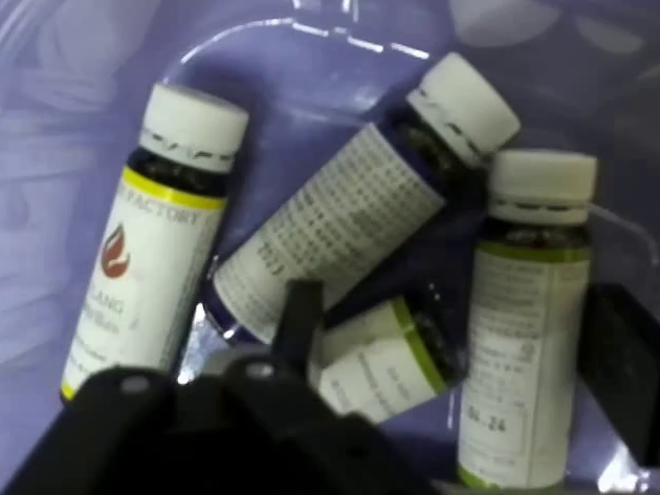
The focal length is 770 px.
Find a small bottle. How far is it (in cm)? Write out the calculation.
Location: (412, 157)
Endpoints: (220, 331), (492, 88)
Size in pixels = √((492 − 220)² + (331 − 88)²) = 365 px
Real size ≈ 7.9 cm
Distance from the camera = focal length × real size / size in pixels = 770 × 7.9 / 365 = 16.7 cm
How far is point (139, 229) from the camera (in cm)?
16.5
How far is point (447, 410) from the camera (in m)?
0.186
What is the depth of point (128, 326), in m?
0.171
